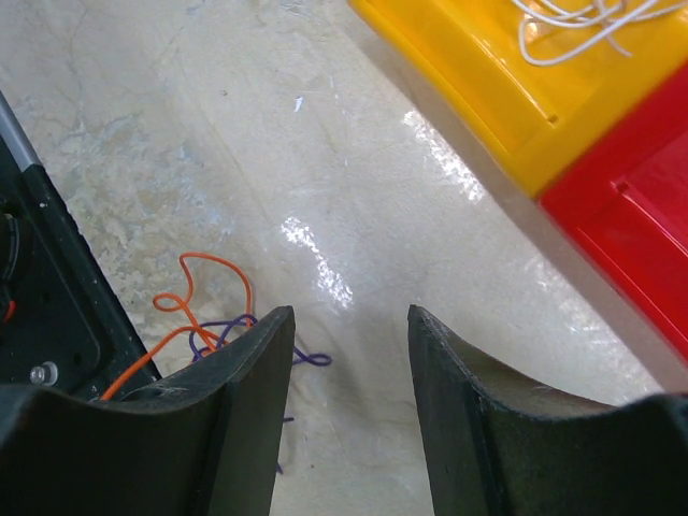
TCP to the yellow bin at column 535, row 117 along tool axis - 41 millimeters
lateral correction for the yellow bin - right 60 millimeters
